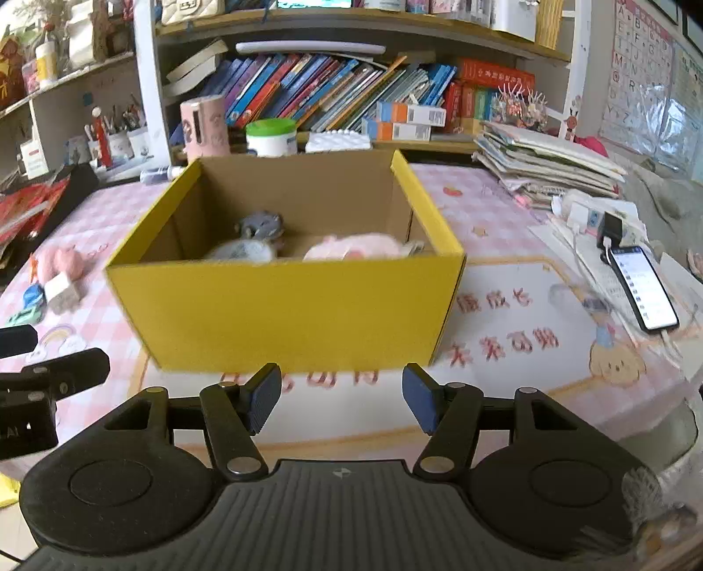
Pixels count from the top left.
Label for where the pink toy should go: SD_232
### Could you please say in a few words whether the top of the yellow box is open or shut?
It is open.

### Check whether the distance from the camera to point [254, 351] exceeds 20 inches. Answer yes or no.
no

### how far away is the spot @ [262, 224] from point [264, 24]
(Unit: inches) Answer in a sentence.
From point [264, 24] to the spot @ [262, 224] it is 20 inches.

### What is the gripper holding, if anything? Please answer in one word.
Nothing

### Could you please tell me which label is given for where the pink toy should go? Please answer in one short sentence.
The pink toy should go to SD_232.

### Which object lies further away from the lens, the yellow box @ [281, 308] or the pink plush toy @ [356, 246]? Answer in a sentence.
Checking the yellow box @ [281, 308] against the pink plush toy @ [356, 246], the farther from the camera turns out to be the pink plush toy.

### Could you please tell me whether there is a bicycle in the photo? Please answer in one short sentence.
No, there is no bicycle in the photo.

